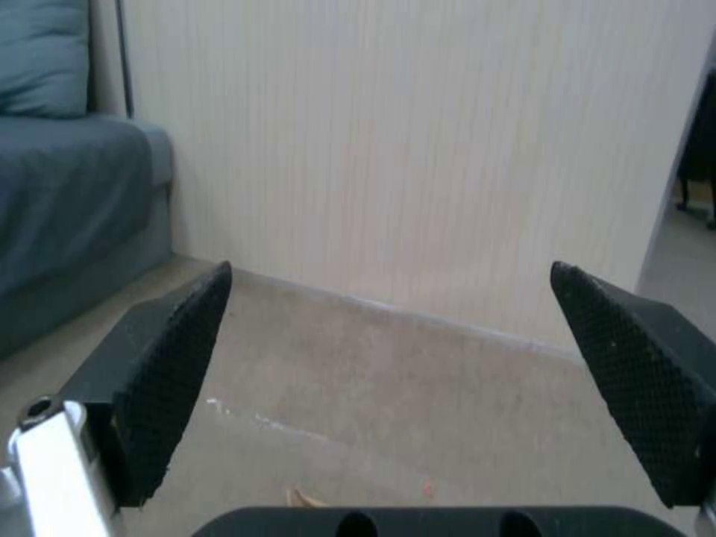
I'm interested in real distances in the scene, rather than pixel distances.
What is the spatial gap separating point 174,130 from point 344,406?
2.424ft

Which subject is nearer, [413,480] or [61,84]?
[413,480]

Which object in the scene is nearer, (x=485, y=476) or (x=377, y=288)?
(x=485, y=476)

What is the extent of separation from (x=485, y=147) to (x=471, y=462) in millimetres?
489

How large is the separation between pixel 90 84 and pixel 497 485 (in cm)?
122.1

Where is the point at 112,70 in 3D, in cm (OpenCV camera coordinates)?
(-66.2, -39.7, 97.0)

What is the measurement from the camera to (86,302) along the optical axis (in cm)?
83.1

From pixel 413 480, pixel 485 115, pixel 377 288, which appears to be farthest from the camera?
pixel 377 288

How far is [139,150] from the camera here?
88.1 centimetres

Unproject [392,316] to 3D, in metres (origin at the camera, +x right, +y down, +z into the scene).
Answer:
(0.084, 0.094, 0.956)

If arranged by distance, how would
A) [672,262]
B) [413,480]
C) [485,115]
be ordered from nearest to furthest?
[413,480], [485,115], [672,262]

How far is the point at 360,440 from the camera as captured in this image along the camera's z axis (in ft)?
2.017

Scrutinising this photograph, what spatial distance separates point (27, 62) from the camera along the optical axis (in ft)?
2.646

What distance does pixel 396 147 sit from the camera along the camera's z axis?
2.799 feet

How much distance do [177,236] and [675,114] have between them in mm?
1214

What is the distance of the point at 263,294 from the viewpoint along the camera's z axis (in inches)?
37.99

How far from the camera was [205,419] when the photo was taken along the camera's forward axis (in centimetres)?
61.6

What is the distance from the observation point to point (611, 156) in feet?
2.415

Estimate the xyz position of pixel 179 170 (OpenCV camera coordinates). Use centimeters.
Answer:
(-50.7, -20.6, 102.0)

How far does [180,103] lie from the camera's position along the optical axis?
3.152 feet

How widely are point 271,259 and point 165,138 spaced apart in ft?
1.214

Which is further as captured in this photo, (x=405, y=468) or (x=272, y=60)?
(x=272, y=60)

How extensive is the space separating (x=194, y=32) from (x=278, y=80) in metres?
0.234
